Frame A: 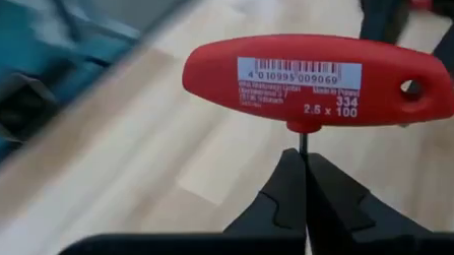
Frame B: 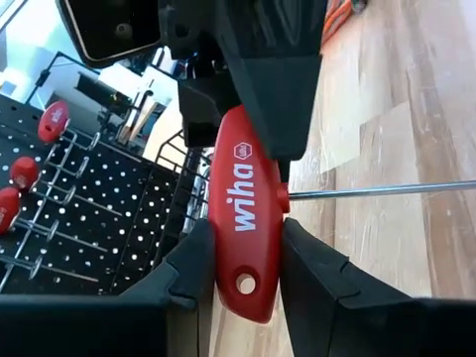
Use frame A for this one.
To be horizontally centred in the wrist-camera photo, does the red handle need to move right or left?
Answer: left
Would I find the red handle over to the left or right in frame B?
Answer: left
